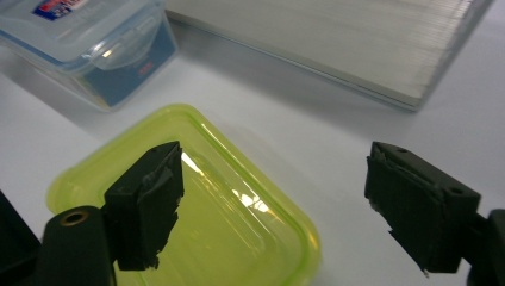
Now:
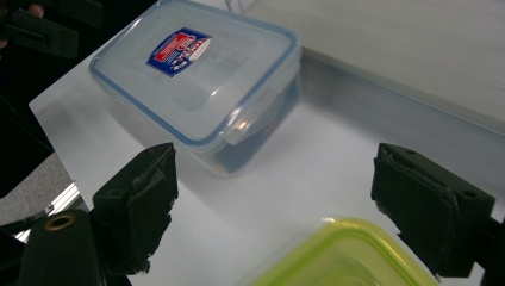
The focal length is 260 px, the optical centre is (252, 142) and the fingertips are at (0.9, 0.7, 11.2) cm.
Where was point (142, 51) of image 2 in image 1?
[29, 4]
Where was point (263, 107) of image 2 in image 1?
[128, 44]
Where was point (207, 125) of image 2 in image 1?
[75, 52]
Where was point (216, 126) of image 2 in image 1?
[82, 52]
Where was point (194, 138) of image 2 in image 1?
[63, 61]
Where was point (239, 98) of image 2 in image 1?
[106, 33]
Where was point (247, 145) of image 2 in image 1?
[123, 82]
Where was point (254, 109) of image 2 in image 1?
[118, 42]
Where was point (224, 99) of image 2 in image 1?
[94, 35]
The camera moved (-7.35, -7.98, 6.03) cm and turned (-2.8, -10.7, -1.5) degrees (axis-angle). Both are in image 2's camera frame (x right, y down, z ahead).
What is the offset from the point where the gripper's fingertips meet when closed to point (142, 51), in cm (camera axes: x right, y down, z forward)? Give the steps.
Match in image 1: (29, 4)
Lens distortion: small
With the camera's turn undone = (29, 4) rotated by (2.8, 10.7, 1.5) degrees = (101, 1)
Parallax in y = 1 - 51 = -50 px
Pixels from centre = 1 - 142 = -141 px
Depth = (focal length · move down - pixels from centre · move ahead) / parallax = (260 · (-7.98) - (-141) · 6.03) / (-50) = (-2074.8 - (-850.23)) / (-50) = -1224.57 / (-50) = 24.5 cm
Right of the camera = (x - centre x) · depth / focal length = (142 - 252) · 24.5 / 260 = -10.4 cm
Down from the camera = (y - centre y) · depth / focal length = (51 - 142) · 24.5 / 260 = -8.6 cm
From the fingertips = (right, down, depth) - fingertips = (-10.4, -8.6, 24.5) - (0.9, 0.7, 11.2) = (-11.3, -9.3, 13.3) cm
Between the fingers? no
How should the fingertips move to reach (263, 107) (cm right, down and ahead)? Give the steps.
Match in image 1: (128, 44)
Lens distortion: small
With the camera's turn undone = (128, 44) rotated by (2.8, 10.7, 1.5) degrees = (184, 34)
Parallax in x = 184 - 263 = -79 px
Pixels from centre = 184 - 252 = -68 px
Depth = (focal length · move right - pixels from centre · move ahead) / parallax = (260 · (-7.35) - (-68) · 6.03) / (-79) = (-1911 - (-410.04)) / (-79) = -1500.96 / (-79) = 19.0 cm
Right of the camera = (x - centre x) · depth / focal length = (263 - 252) · 19.0 / 260 = 0.8 cm
Down from the camera = (y - centre y) · depth / focal length = (107 - 142) · 19.0 / 260 = -2.6 cm
From the fingertips = (right, down, depth) - fingertips = (0.8, -2.6, 19.0) - (0.9, 0.7, 11.2) = (-0.1, -3.3, 7.8) cm
Between the fingers? no
